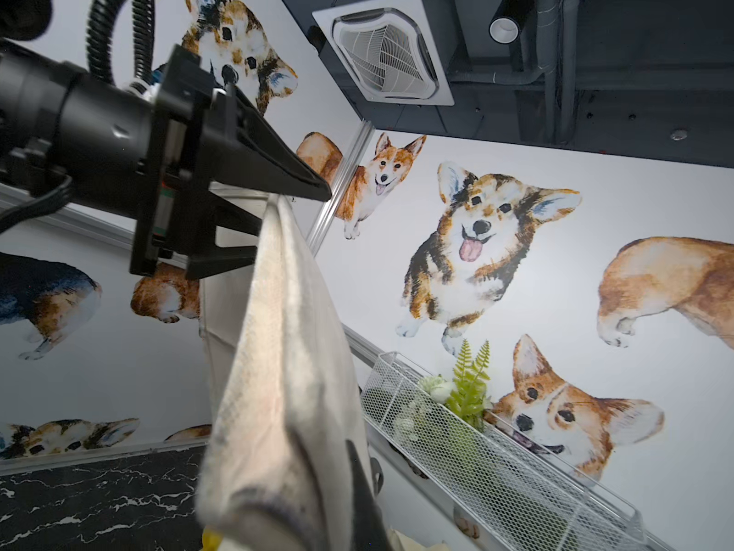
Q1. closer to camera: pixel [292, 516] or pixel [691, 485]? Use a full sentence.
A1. Measured from the camera, the closer of pixel [292, 516] and pixel [691, 485] is pixel [292, 516].

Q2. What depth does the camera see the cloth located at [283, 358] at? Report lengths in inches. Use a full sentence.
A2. The camera depth at the cloth located at [283, 358] is 3.5 inches.

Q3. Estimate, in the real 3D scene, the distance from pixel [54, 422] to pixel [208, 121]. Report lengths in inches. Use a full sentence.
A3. The real-world distance between pixel [54, 422] and pixel [208, 121] is approximately 29.4 inches.

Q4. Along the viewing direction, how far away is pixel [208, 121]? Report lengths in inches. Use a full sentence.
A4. Looking through the camera, pixel [208, 121] is about 4.4 inches away.

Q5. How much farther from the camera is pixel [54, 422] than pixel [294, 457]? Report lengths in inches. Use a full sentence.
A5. The depth offset of pixel [54, 422] relative to pixel [294, 457] is 17.5 inches.

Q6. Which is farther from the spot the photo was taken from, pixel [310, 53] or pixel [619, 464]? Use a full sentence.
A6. Comparing pixel [619, 464] and pixel [310, 53], the more distant object is pixel [310, 53].

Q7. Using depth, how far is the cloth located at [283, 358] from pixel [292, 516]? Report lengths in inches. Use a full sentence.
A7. The actual distance between the cloth located at [283, 358] and pixel [292, 516] is close to 1.4 inches.

